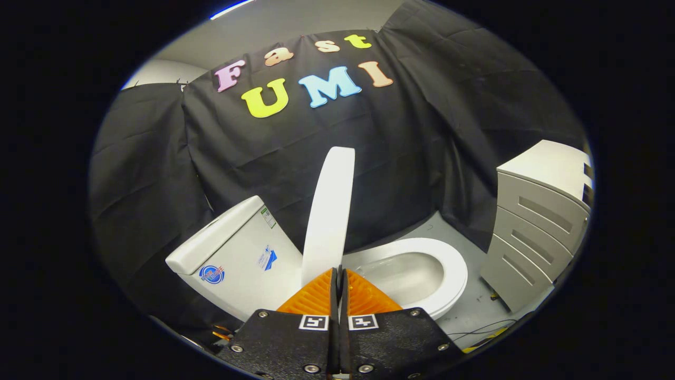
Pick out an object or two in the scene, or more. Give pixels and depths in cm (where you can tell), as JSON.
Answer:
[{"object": "tank", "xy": [237, 254], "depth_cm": 29.3}, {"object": "grey-white drawer cabinet", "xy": [538, 232]}, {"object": "grey floor", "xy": [469, 248], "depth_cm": 70.3}, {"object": "white toilet lid", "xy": [329, 211]}]

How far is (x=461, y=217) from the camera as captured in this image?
892 mm

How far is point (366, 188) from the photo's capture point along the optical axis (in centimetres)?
106.4

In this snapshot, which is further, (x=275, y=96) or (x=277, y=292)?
(x=275, y=96)

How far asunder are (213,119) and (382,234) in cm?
153.5

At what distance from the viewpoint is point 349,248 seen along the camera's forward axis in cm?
114.3

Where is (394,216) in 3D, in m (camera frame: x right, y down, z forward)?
(0.340, 0.147, 1.117)

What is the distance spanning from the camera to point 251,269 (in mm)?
305

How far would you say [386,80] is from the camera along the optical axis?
936 mm

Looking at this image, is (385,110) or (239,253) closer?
(239,253)

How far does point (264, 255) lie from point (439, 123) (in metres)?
1.188

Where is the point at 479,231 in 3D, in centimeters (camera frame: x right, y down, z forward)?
(77.7, 22.9, 74.1)

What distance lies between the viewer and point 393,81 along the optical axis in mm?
940

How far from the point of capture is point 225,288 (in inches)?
8.43

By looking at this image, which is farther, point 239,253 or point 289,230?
point 289,230

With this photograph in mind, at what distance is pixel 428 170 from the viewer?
108.8 centimetres

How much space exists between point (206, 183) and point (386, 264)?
116.9 cm

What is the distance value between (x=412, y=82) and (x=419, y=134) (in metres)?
0.467
